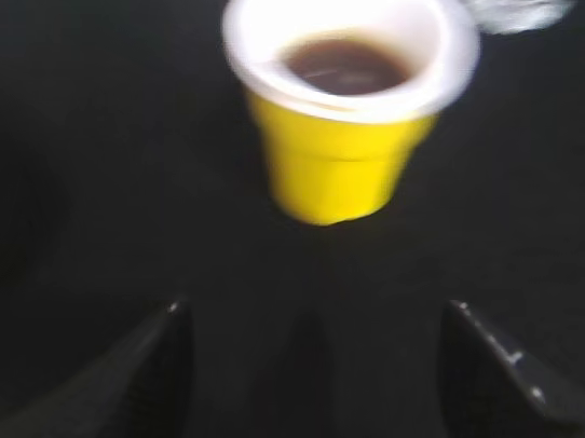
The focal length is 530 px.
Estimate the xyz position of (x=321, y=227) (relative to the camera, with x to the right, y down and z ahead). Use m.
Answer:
(0.012, 0.003, 0.215)

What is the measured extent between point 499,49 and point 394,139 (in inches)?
5.68

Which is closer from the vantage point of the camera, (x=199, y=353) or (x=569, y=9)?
(x=199, y=353)

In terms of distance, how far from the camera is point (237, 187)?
223 mm

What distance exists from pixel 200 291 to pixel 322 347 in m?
0.049

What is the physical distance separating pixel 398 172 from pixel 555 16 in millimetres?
139

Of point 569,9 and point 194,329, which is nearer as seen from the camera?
point 194,329

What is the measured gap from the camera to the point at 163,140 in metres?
0.234

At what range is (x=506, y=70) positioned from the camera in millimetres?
263

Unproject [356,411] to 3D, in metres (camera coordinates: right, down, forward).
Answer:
(0.022, 0.064, 0.182)

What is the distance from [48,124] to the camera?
236 millimetres

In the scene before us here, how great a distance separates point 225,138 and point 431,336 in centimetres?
12.0

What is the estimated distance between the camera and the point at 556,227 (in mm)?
218

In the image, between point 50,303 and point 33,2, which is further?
point 33,2

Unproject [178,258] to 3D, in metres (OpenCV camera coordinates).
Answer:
(-0.044, 0.015, 0.206)

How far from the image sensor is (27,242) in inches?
8.07

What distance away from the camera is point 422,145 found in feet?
0.778

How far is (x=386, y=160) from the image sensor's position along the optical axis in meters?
0.180

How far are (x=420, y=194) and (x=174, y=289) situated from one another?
107 millimetres

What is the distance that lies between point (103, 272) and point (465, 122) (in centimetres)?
17.0

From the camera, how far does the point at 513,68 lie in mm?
264
